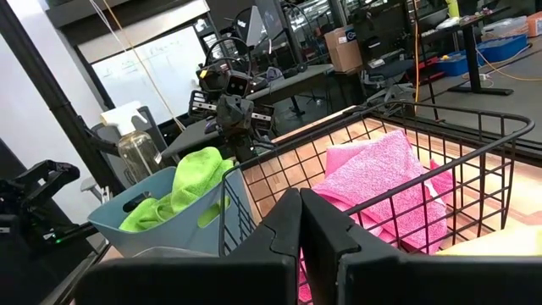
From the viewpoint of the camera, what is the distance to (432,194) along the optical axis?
311 millimetres

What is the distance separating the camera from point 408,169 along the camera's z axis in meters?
0.324

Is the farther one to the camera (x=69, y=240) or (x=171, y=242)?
(x=69, y=240)

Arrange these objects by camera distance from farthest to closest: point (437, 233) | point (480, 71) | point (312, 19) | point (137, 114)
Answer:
point (480, 71) → point (312, 19) → point (137, 114) → point (437, 233)

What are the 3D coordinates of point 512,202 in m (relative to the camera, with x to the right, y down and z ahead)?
(0.274, 0.056, 0.317)

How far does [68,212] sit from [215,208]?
2.971 meters

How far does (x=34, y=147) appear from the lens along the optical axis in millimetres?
2478

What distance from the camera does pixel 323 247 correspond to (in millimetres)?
71

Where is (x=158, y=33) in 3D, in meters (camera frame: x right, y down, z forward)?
(-1.347, -1.388, 3.160)

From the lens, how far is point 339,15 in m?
2.567

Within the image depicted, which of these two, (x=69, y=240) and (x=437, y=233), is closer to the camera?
(x=437, y=233)

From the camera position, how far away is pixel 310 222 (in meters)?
0.083

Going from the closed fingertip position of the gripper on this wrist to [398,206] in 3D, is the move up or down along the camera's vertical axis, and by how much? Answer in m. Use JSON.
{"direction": "down", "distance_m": 0.040}

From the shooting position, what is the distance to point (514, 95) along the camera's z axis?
2.656 meters

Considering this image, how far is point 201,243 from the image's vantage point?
36.4cm

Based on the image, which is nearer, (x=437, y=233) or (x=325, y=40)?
(x=437, y=233)

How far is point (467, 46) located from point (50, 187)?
377.8 centimetres

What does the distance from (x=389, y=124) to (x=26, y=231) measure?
0.988 m

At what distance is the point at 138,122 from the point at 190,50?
3.005 m

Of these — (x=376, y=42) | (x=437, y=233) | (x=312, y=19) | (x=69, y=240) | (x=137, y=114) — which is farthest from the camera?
(x=312, y=19)

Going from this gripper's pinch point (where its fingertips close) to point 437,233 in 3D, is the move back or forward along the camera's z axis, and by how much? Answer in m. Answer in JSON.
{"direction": "forward", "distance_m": 0.192}

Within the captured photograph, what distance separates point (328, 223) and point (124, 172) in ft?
2.562

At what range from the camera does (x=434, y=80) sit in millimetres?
4083

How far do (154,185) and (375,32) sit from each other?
2280 millimetres

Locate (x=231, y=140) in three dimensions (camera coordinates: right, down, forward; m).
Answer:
(-0.118, -0.037, 0.742)

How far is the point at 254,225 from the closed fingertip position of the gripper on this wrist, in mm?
360

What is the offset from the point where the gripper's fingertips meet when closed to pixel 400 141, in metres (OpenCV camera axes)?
(0.143, -0.034, 0.231)
